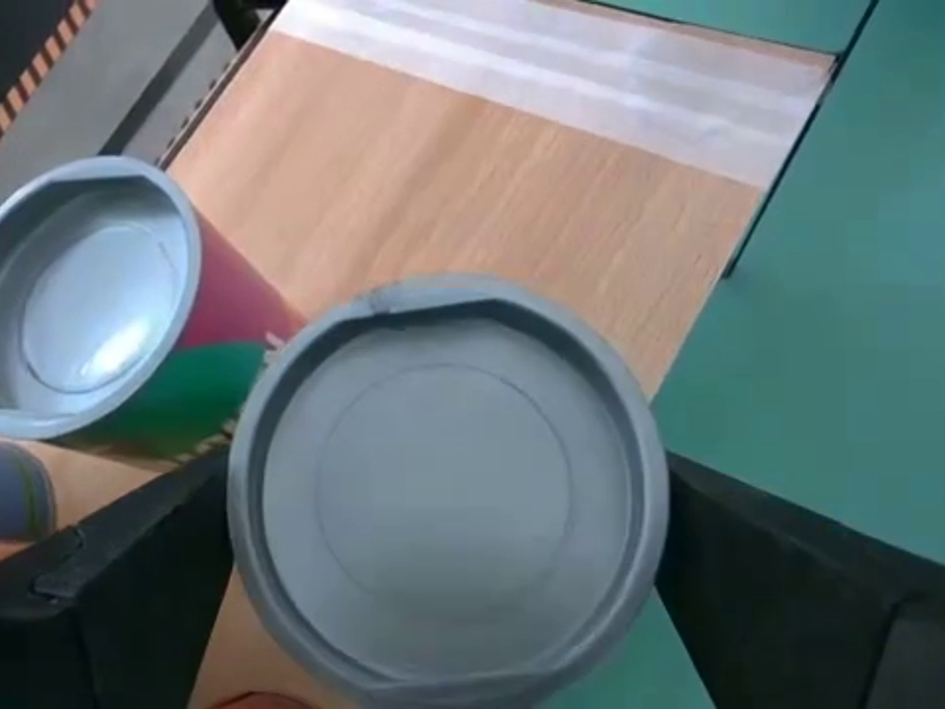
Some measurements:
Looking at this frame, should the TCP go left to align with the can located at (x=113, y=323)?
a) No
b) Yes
b
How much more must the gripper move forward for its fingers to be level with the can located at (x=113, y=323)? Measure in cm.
3 cm
